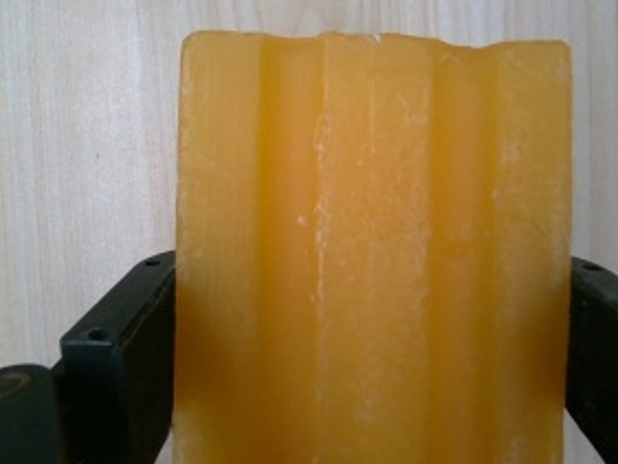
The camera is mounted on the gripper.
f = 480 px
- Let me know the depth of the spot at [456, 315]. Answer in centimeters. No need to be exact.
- I'd say 8 cm.
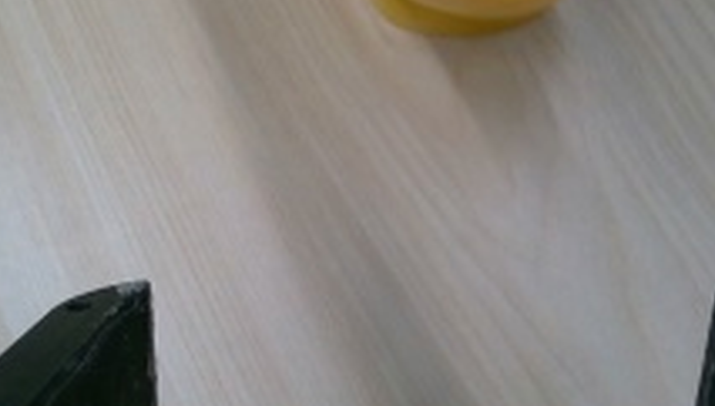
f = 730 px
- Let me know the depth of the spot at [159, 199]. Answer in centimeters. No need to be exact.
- I'd say 20 cm.
